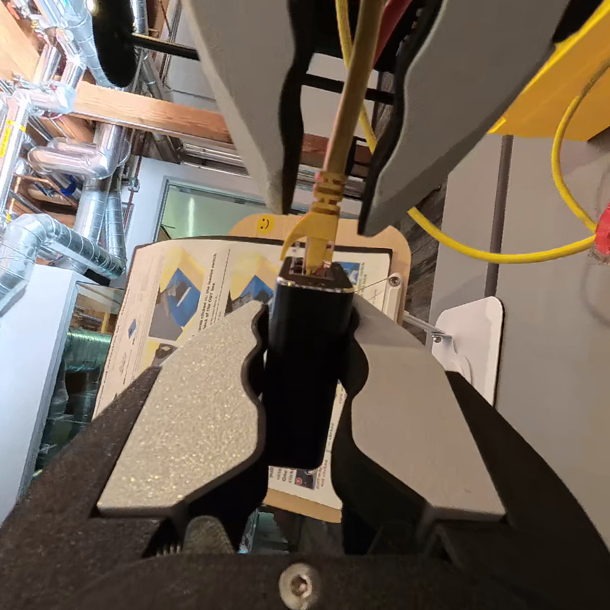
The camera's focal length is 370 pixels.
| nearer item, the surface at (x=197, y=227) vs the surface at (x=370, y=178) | The surface at (x=370, y=178). |
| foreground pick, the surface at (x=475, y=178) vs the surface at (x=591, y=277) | The surface at (x=591, y=277). |
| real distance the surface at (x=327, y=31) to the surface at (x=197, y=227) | 2856 mm. |
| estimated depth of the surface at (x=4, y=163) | 2489 mm. |
